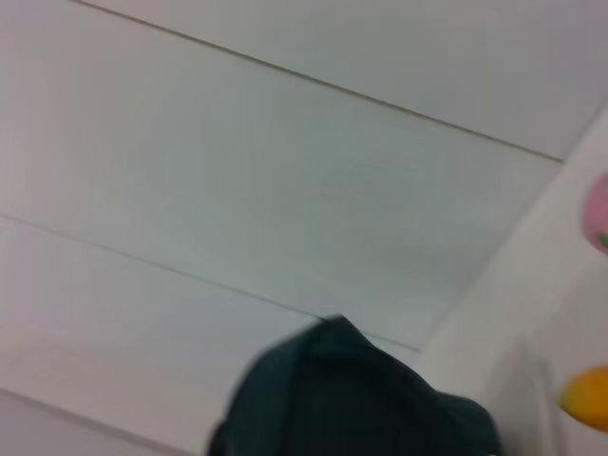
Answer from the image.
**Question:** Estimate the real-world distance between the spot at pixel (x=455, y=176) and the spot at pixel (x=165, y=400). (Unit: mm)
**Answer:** 813

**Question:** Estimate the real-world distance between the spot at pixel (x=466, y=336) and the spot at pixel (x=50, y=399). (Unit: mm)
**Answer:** 1037

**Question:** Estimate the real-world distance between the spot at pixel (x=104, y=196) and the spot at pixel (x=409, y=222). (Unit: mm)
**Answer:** 357

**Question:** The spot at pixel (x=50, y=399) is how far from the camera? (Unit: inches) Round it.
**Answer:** 51

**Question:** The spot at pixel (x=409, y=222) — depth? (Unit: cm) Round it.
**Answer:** 62

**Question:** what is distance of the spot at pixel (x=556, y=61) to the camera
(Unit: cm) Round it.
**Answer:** 45

